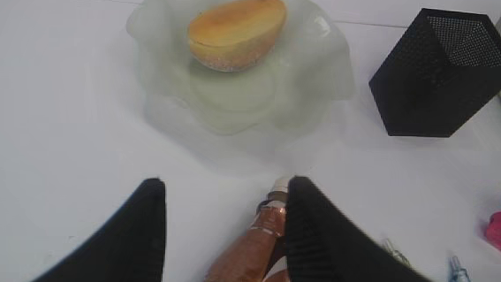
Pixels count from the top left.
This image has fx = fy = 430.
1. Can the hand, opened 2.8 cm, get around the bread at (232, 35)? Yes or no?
no
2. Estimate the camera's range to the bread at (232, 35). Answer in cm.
40.5 cm
